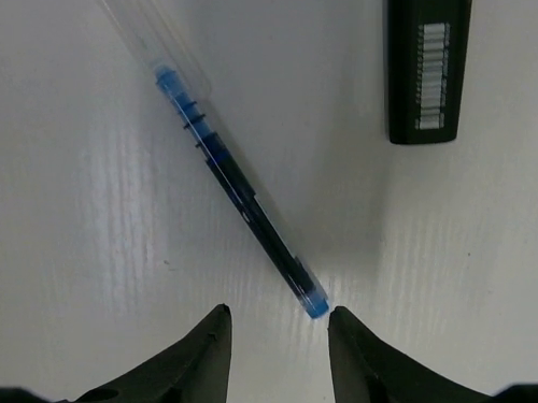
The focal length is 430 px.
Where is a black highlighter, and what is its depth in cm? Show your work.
Location: (428, 14)
Edge pixels: (383, 68), (464, 68)
Span in pixels = 464 - 383 = 81 px
Actual span ~ 2.7 cm
Depth = focal length * actual span / span in pixels = 430 * 2.7 / 81 = 14.3 cm
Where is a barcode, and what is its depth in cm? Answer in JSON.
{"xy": [430, 73], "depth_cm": 13.9}
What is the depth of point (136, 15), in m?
0.145
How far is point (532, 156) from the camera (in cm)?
15.8
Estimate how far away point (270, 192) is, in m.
0.166
